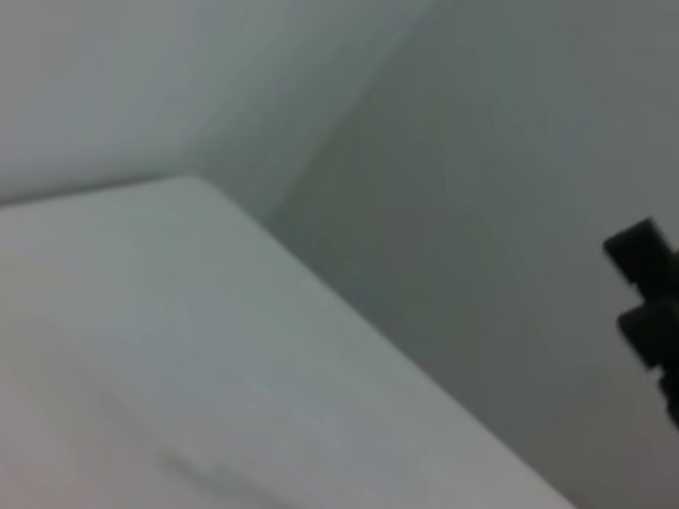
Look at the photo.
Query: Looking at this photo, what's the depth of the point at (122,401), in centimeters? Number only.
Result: 46.1
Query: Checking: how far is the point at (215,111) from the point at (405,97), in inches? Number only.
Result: 10.2
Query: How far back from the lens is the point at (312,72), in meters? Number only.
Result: 0.772
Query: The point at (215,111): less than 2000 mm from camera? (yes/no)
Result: Yes.
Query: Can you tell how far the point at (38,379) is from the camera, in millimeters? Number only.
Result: 434
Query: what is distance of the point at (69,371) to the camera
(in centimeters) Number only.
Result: 45.3
